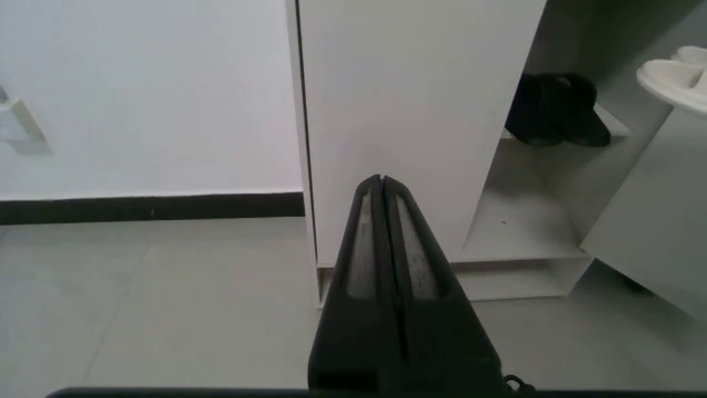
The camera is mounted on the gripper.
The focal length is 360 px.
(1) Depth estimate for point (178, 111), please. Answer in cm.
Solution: About 67.6 cm
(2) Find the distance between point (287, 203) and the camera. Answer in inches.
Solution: About 32.5 in
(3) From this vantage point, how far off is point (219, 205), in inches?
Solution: About 32.0 in
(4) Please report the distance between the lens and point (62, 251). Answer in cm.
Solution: About 77.9 cm
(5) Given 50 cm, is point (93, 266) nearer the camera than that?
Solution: No
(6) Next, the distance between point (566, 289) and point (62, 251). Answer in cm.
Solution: About 105.5 cm
